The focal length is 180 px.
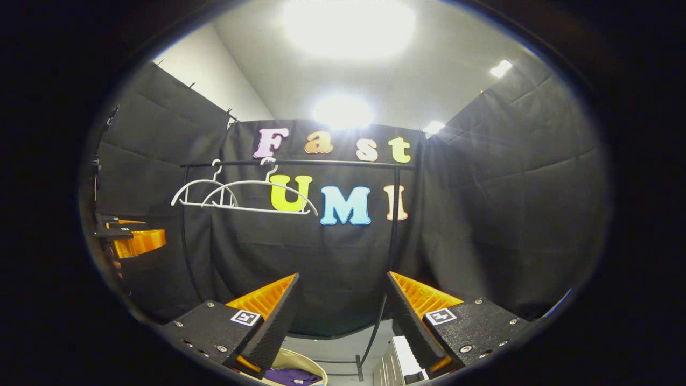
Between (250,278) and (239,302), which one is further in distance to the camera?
(250,278)

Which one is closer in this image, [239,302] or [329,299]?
[239,302]

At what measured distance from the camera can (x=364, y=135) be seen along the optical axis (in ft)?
4.587

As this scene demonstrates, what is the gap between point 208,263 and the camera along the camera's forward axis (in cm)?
94.0

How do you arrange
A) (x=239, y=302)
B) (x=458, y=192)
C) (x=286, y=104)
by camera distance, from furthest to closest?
(x=286, y=104) > (x=458, y=192) > (x=239, y=302)

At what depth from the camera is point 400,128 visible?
1.467m

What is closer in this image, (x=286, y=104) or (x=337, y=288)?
(x=337, y=288)

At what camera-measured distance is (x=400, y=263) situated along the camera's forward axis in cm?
112.4

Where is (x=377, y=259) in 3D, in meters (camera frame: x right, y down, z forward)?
(0.244, 0.536, 1.139)

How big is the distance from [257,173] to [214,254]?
81.6cm

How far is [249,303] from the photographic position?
0.077 metres

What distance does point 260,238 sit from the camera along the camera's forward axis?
42.36 inches

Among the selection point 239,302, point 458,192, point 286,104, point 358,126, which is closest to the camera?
point 239,302

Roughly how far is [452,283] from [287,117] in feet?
11.805

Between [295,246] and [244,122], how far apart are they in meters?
1.313

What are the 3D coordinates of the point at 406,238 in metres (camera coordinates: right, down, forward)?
(0.461, 0.372, 1.164)

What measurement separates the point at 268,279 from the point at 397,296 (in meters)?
1.235

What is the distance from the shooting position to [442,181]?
3.547 ft

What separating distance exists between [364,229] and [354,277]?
1.333 ft

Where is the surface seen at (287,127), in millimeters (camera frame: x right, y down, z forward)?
(-470, -637, 1330)

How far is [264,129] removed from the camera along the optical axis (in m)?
1.295

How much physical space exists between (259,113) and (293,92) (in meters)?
0.779

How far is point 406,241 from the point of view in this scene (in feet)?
3.792
